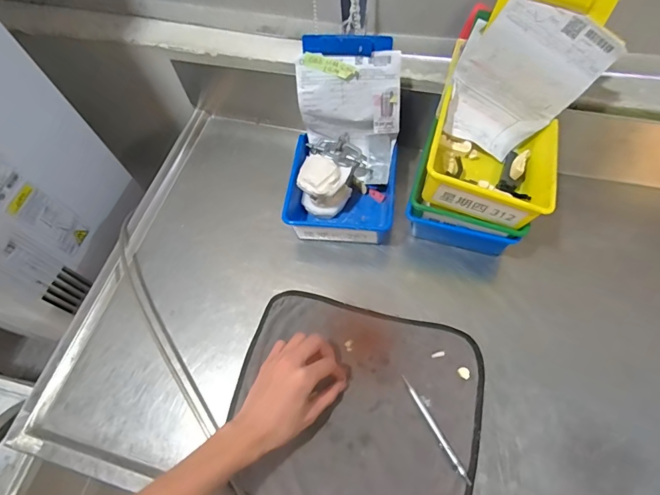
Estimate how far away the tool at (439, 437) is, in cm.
48.3
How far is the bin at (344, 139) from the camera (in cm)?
58.5
